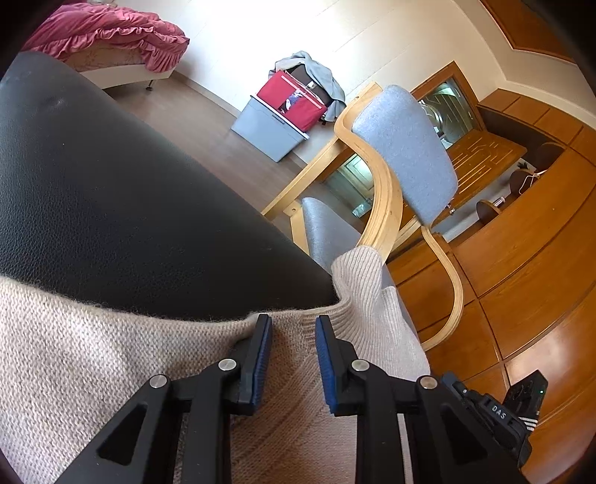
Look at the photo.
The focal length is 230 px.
Please verify whether the lens is less than 0.9 metres from the red bag located at <304, 112>. Return a boolean. false
Is the surface at <384, 78> nearer the camera than the surface at <287, 419>, or is it the reverse? surface at <287, 419>
At what distance from the camera does the surface at <304, 64> appear, in m? Leave out the unit. 1.31
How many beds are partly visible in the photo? One
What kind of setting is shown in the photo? A bedroom
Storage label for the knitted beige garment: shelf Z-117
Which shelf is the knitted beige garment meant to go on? The knitted beige garment should go on shelf Z-117.
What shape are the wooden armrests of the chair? Curved, like bent loops
